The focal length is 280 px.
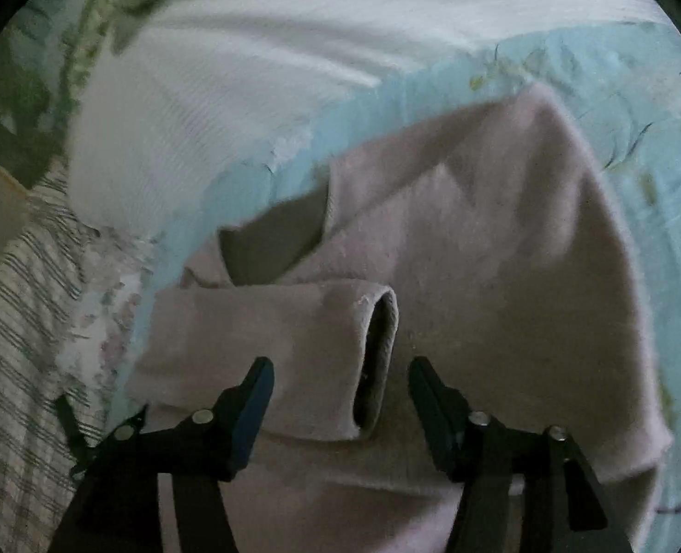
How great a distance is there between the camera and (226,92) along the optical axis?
28.6 cm

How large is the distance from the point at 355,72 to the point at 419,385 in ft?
1.044

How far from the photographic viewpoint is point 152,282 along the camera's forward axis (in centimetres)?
48.9

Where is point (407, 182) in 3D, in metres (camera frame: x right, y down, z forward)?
(0.041, -0.059, 0.168)

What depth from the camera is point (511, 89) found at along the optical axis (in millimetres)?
165

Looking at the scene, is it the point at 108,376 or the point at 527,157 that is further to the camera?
the point at 108,376

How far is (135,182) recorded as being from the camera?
0.393 meters

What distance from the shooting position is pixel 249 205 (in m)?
0.318

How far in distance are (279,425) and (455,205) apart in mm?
156

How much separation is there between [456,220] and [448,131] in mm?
66

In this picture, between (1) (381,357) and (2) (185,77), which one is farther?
(2) (185,77)

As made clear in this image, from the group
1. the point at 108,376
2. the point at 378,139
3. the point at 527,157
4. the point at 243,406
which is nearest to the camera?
the point at 243,406

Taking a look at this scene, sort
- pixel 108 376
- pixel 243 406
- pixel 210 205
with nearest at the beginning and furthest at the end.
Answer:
pixel 243 406
pixel 210 205
pixel 108 376

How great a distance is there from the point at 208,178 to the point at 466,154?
1.287 feet

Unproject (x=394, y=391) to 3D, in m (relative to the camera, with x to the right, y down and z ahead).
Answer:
(0.026, 0.056, 0.130)

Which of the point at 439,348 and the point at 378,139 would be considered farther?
the point at 378,139

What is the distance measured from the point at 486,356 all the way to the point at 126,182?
57.5cm

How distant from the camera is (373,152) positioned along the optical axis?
0.651ft

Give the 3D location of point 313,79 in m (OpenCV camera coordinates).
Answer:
(-0.031, -0.231, 0.272)

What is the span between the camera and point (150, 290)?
1.577 feet

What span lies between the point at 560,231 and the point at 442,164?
0.079 meters

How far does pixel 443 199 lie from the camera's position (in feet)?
0.467

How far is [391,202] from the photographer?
0.164 meters
